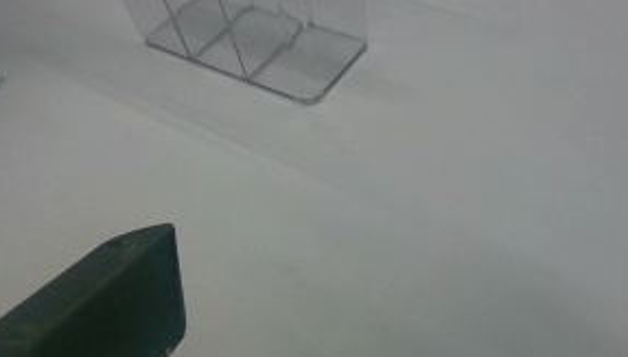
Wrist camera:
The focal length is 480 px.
How far does the camera sit from the surface at (x=156, y=342)?
1: 0.138m
2: 0.082m
2: 0.082m
Not the pixel distance, the real one: how far is the surface at (x=274, y=31) from the surface at (x=447, y=158)?
1: 0.179m
2: 0.098m
3: 0.602m
4: 0.328m
2: 0.098m
Which one is farther, camera-wise: the surface at (x=502, y=325) or the surface at (x=268, y=29)?
1: the surface at (x=268, y=29)
2: the surface at (x=502, y=325)
1: the surface at (x=268, y=29)
How far does the camera sit from the surface at (x=274, y=31)?
1: 0.481m
2: 0.224m
2: 0.224m
Give me the depth of the surface at (x=574, y=73).
1: 0.158m
2: 0.235m
3: 0.347m
2: 0.235m
camera to the surface at (x=587, y=49) distance pls
1: 0.244m
2: 0.473m
1: 0.244m
